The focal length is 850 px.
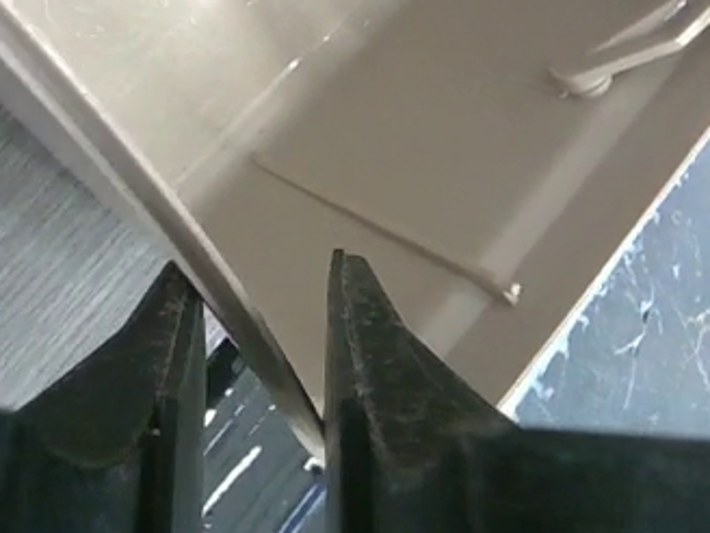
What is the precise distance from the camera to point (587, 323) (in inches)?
14.85

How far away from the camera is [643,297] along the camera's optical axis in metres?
0.401

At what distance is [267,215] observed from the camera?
0.227 metres

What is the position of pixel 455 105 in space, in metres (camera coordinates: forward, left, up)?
(0.231, -0.027, 0.044)

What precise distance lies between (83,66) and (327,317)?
0.411 feet

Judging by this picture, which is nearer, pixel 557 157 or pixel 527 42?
pixel 557 157

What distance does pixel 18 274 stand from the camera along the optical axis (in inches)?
8.42

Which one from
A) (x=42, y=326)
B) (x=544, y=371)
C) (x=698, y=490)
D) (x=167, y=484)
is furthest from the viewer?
(x=544, y=371)

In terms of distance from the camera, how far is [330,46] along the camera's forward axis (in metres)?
0.251

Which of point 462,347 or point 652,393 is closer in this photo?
point 462,347

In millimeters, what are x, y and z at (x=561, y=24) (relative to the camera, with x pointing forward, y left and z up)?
(231, -56, 66)

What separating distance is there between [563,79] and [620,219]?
0.140ft

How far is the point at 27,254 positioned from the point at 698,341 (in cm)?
34.6

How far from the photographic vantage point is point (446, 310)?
0.187 metres

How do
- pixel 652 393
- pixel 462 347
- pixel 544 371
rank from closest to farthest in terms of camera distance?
pixel 462 347
pixel 544 371
pixel 652 393

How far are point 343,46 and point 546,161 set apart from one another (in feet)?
0.258

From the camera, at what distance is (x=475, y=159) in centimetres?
21.7

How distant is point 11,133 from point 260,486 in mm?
147

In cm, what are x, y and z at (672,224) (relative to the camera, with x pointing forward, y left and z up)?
(39.6, -14.2, 2.0)

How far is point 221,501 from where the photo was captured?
281 mm

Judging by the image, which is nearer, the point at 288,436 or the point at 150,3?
the point at 150,3

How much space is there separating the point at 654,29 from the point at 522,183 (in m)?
0.052

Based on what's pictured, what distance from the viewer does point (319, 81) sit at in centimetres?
25.1
